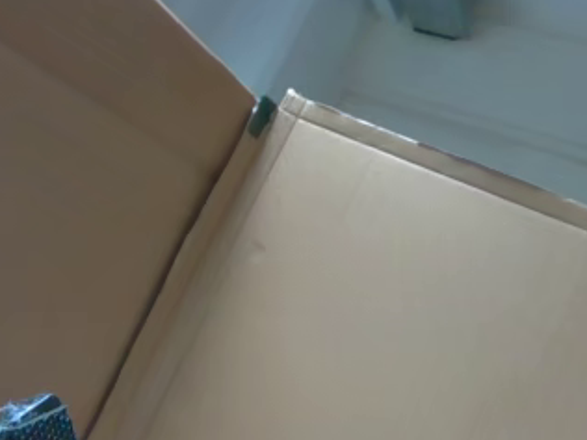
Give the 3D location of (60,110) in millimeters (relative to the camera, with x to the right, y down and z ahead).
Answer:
(-242, -116, 680)

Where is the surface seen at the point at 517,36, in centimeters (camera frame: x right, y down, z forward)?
(97.1, -80.0, 249.1)

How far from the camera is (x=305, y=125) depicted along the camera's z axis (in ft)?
3.15

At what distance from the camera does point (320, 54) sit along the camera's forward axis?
9.046 ft

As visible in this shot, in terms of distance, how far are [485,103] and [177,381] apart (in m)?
1.99

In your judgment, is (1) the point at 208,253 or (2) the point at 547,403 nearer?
(2) the point at 547,403

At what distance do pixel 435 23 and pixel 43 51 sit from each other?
7.623ft

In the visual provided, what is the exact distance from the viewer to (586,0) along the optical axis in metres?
2.23

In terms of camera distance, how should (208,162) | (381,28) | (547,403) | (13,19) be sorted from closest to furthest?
(13,19) → (547,403) → (208,162) → (381,28)

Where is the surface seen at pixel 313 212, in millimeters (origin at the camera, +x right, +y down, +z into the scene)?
(33, -11, 911)

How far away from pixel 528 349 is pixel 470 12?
2.20 m

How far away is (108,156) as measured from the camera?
749 mm

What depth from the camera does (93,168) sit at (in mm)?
737

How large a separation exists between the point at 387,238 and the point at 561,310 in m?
0.26

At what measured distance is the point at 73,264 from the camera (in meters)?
0.75

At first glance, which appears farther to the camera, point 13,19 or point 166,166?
point 166,166

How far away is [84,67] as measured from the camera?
68.7 cm

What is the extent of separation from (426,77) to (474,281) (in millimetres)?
2031

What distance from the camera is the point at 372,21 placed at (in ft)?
9.40

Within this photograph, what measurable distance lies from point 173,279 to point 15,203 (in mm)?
270

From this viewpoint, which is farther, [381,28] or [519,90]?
[381,28]

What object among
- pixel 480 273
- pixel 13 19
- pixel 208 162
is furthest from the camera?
pixel 208 162

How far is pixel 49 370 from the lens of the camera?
30.02 inches
